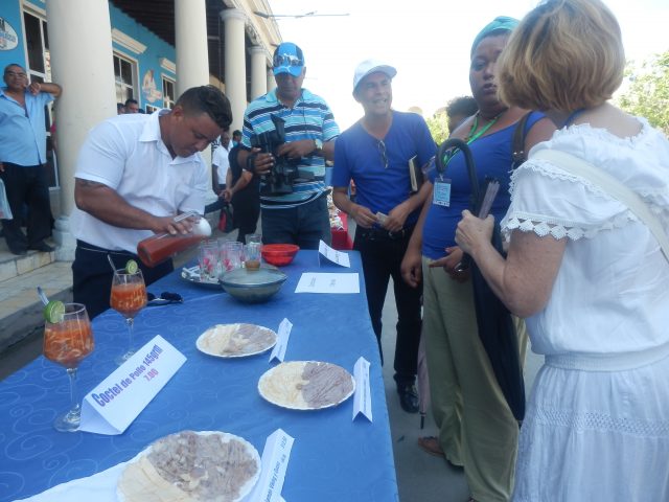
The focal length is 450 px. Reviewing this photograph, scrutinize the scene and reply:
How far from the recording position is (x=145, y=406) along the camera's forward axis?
40.7 inches

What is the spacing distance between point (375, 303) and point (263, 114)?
55.1 inches

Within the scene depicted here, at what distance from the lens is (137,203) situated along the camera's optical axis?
1.97 meters

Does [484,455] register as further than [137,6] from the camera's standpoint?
No

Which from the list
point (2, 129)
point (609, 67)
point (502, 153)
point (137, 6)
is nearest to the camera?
point (609, 67)

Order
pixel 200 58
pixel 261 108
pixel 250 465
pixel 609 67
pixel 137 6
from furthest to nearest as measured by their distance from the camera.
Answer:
pixel 137 6
pixel 200 58
pixel 261 108
pixel 609 67
pixel 250 465

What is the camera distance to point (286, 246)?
7.72ft

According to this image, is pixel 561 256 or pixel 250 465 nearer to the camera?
pixel 250 465

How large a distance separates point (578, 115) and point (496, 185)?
371 mm

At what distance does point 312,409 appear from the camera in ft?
3.29

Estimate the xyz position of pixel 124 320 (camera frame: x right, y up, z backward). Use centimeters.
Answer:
(-70, -23, -149)

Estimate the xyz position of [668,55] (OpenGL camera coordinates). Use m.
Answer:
(10.76, 6.28, -14.36)

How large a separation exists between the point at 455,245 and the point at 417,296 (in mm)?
764

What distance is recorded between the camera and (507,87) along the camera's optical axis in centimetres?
108

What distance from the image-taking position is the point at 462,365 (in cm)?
180

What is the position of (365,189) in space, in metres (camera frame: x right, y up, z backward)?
(0.18, 0.35, -2.53)

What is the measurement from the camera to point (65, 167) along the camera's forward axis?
4.29 m

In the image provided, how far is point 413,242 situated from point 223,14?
8.24m

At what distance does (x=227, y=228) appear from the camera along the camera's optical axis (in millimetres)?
6223

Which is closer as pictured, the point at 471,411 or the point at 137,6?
the point at 471,411

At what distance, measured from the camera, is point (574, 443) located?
1.04m

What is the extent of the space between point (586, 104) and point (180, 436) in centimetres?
114

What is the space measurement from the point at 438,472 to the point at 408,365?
639mm
